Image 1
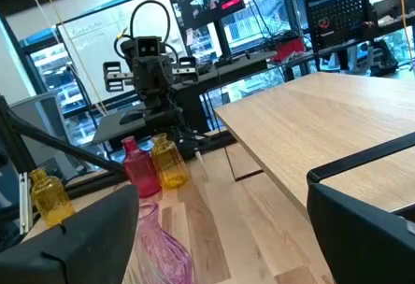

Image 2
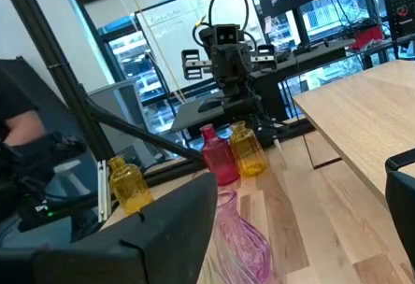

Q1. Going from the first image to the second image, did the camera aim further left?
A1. Yes

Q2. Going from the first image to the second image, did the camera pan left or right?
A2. Left

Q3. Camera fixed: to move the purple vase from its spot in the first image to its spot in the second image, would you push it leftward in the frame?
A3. No

